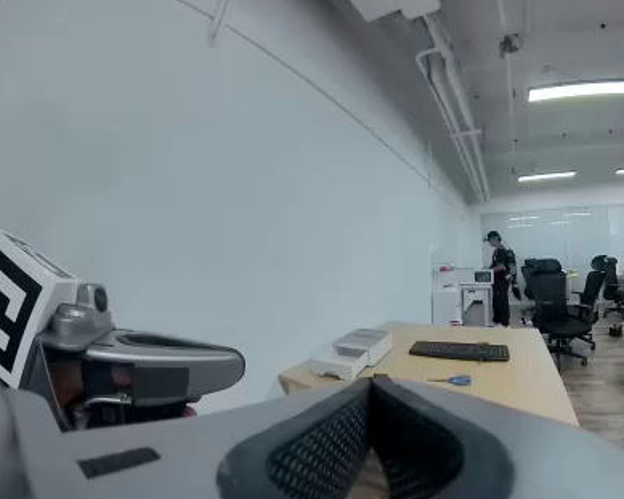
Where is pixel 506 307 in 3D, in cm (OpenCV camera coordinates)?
(302.5, 93.0, 297.4)

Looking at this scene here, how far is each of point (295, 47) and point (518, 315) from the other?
506.7cm

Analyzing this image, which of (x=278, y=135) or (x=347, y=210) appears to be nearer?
(x=278, y=135)

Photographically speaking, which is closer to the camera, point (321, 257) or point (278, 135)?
point (278, 135)

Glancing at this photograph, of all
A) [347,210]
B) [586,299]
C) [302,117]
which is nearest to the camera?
[302,117]

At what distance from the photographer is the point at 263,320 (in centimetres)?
90.8

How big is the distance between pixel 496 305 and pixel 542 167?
3.498m

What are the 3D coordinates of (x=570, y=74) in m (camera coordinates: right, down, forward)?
(3.141, -2.424, 1.611)

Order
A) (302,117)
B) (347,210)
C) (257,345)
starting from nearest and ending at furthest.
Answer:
(257,345) → (302,117) → (347,210)

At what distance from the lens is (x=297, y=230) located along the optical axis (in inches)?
41.92

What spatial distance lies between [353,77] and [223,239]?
55.54 inches

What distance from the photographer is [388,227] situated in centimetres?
171.5

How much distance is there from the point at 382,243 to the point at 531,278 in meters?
1.905

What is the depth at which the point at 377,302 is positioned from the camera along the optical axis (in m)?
1.530

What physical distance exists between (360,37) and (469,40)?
148.4cm

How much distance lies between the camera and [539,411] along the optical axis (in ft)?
1.220

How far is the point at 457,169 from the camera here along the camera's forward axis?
399.2cm

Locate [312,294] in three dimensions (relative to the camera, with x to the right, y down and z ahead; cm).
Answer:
(-0.3, 20.3, 110.2)

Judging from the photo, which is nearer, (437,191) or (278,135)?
(278,135)

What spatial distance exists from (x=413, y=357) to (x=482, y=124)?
4.451 meters

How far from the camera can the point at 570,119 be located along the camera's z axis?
2404mm

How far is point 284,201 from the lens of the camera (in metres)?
1.024

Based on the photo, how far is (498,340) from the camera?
919 mm
